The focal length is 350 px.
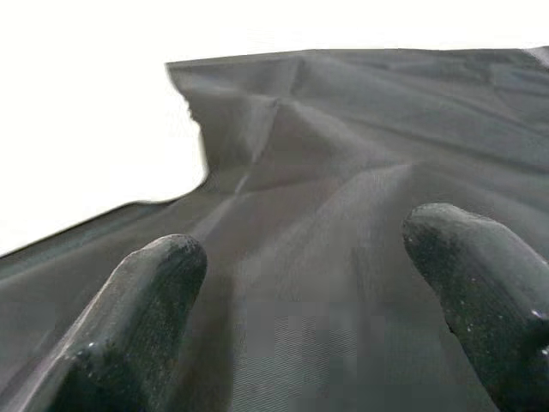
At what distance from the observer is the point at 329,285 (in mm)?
130

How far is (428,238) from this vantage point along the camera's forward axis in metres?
0.088

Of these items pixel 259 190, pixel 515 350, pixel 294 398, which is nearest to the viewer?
pixel 515 350

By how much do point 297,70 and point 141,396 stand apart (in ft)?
1.205

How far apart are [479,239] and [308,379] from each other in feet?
0.205

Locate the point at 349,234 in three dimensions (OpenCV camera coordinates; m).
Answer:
(0.033, 0.015, 0.154)

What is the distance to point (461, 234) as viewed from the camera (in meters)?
0.077

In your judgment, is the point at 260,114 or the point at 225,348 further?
the point at 260,114

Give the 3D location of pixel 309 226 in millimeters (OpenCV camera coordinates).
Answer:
(16, 12, 164)

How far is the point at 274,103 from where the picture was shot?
0.902 feet

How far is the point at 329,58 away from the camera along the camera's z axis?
39.2cm

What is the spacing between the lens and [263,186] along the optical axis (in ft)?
0.707

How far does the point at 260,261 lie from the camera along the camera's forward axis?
5.64 inches

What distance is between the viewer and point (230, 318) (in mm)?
114

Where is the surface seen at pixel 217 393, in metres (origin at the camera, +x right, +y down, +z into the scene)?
(-0.016, 0.053, 0.096)

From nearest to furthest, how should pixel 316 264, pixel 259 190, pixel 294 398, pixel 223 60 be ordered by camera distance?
pixel 294 398, pixel 316 264, pixel 259 190, pixel 223 60

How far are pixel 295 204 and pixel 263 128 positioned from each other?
83 millimetres

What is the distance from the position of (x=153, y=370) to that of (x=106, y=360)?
0.013 m

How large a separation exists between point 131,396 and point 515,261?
75 mm

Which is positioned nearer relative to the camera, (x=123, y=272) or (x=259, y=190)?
(x=123, y=272)

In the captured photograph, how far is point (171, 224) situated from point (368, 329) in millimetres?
111

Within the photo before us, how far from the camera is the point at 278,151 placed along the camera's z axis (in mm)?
241

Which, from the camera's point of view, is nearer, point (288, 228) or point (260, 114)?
point (288, 228)
